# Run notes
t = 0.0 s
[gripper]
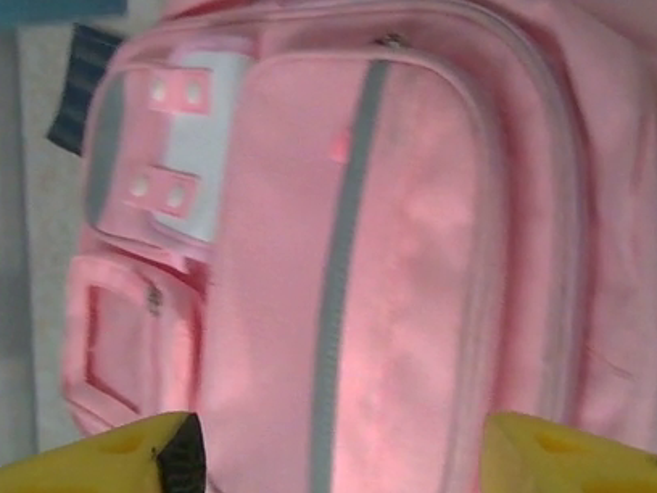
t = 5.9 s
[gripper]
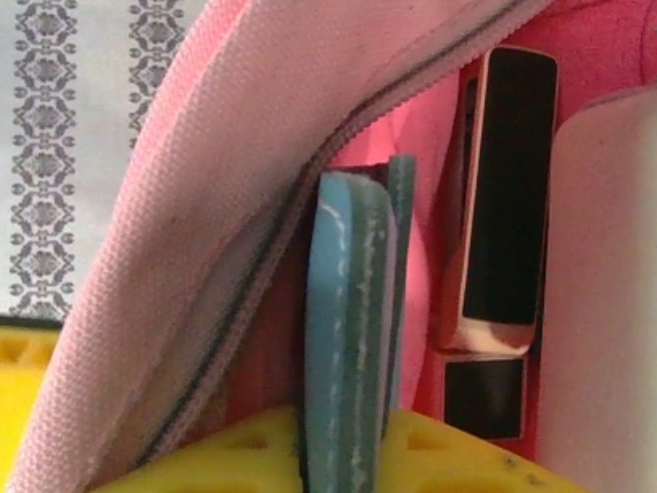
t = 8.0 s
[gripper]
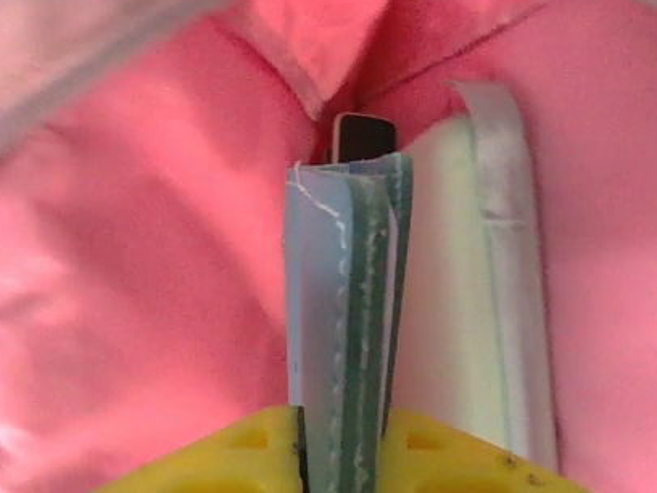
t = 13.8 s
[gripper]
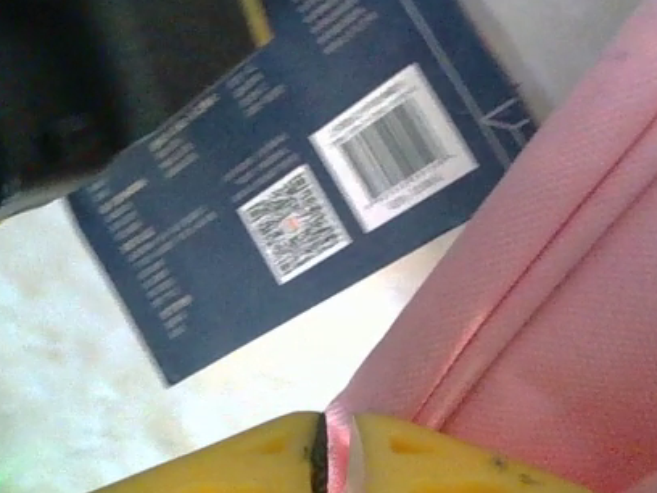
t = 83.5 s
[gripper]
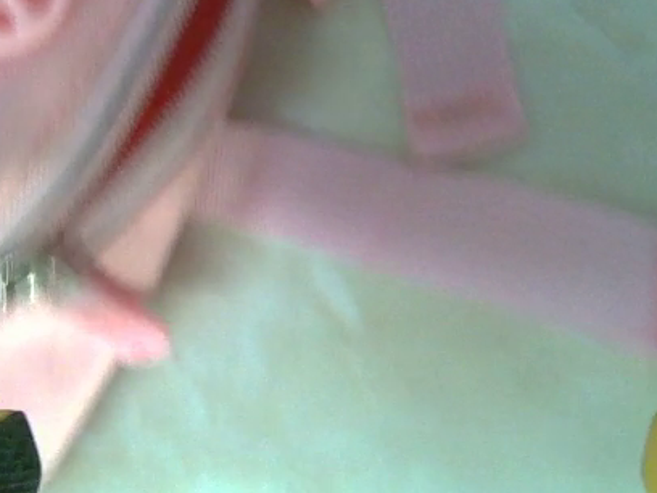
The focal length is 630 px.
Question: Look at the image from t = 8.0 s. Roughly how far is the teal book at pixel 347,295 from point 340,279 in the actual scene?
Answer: Between the teal book at pixel 347,295 and point 340,279, the distance is 0.002 m.

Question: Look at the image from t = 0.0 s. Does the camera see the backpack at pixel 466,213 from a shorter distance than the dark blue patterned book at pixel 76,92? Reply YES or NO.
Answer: YES

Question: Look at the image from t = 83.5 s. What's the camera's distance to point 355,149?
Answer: The camera sees point 355,149 at a depth of 0.149 m.

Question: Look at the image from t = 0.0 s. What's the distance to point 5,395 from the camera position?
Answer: The distance between the lens and point 5,395 is 0.794 m.

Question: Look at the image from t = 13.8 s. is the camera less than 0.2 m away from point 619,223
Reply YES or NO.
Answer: YES

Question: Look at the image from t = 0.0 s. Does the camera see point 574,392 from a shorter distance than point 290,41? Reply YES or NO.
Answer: YES

